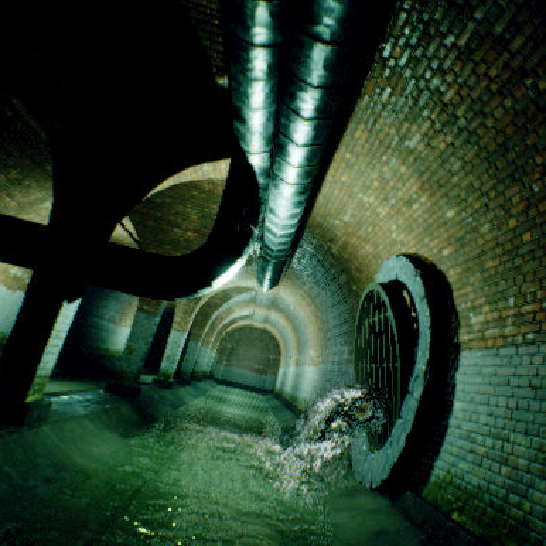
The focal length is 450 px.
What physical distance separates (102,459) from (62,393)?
5963 mm

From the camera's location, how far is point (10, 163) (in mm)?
10369

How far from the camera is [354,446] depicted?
23.9 ft

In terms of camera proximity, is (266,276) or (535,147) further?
(266,276)

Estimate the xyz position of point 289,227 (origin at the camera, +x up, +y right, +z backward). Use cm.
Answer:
(74, 28, -726)

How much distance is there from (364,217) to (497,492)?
4.81m

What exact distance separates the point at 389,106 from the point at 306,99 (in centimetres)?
158

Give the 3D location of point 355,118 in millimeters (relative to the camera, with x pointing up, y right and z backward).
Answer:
(1911, 1031, -5462)

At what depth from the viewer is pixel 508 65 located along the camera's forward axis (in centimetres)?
344

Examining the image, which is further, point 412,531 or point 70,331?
point 70,331

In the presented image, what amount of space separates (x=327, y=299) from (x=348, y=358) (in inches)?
106

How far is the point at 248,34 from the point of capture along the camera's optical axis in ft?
12.3

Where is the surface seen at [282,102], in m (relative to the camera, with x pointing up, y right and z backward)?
(1.59, 0.10, -4.19)

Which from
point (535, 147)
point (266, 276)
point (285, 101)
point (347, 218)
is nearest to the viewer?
point (535, 147)

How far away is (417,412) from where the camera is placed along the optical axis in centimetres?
510

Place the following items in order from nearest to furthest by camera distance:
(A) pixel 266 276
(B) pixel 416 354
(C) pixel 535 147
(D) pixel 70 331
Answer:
(C) pixel 535 147, (B) pixel 416 354, (A) pixel 266 276, (D) pixel 70 331

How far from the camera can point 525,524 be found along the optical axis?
3231 mm

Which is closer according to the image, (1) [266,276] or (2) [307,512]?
(2) [307,512]

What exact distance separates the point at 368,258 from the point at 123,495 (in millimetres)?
5530

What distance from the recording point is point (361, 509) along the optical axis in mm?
5560

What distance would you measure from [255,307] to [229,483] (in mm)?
16768

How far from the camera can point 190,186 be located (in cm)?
935

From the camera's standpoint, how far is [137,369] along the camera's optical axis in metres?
10.4
